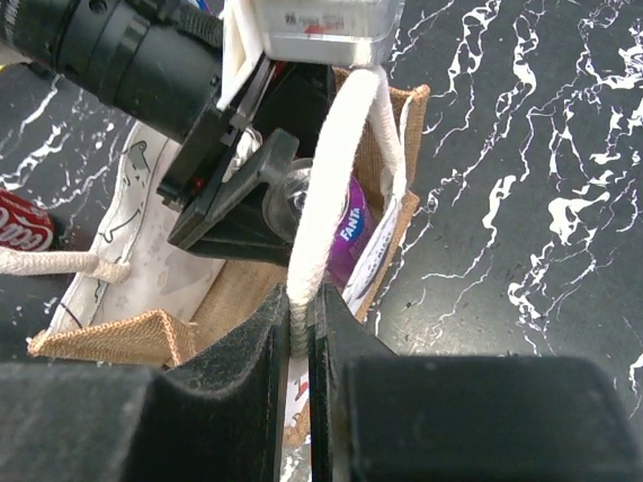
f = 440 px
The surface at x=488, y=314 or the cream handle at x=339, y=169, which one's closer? cream handle at x=339, y=169
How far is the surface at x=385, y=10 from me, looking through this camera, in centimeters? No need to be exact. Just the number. 12
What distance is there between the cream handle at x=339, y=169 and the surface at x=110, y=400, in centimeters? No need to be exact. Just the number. 9
